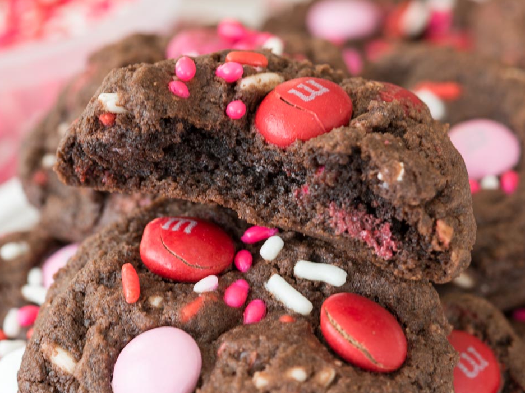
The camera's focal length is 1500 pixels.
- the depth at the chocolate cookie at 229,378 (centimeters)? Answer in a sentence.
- Looking through the camera, the chocolate cookie at 229,378 is about 20.9 centimeters away.
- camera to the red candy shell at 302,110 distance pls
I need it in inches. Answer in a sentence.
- The z-distance from the camera to the red candy shell at 302,110 is 8.3 inches.
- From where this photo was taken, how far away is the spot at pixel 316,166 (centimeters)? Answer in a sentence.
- From the viewpoint of this photo, the spot at pixel 316,166 is 20.9 centimeters away.
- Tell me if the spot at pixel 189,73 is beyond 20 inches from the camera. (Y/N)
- N.
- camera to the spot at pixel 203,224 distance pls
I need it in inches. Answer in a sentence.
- From the viewpoint of this photo, the spot at pixel 203,224 is 8.9 inches away.
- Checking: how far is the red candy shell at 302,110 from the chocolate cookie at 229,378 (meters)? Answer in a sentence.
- The segment joining the red candy shell at 302,110 and the chocolate cookie at 229,378 has a length of 0.039 meters.
